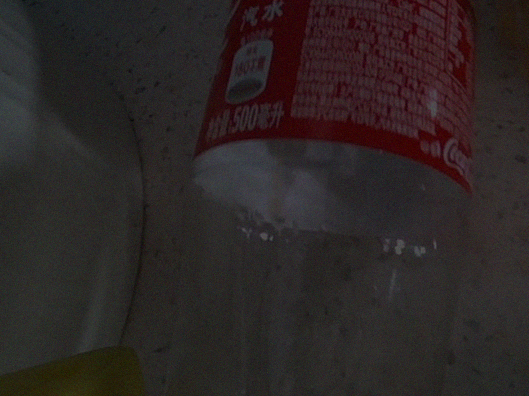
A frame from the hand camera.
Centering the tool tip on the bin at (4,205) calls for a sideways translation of 7.9 centimeters to the left.
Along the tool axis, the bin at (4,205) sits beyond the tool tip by 3.2 centimeters.
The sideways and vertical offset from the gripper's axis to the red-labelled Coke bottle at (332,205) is 0.2 centimeters to the left and 3.1 centimeters up.
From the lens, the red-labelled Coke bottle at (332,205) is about 8.6 centimeters away.
